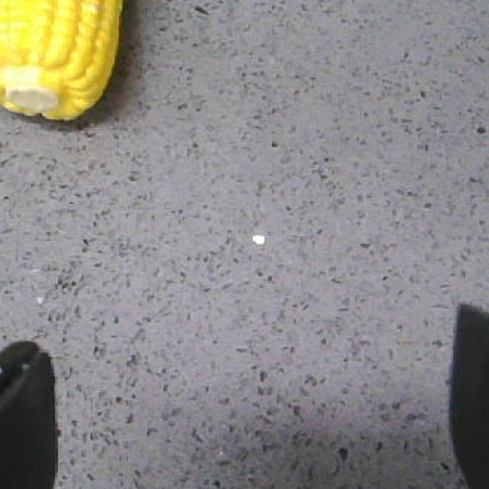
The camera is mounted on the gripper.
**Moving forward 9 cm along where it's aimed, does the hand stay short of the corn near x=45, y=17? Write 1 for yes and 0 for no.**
1

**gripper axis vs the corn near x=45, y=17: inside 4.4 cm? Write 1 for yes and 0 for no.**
0

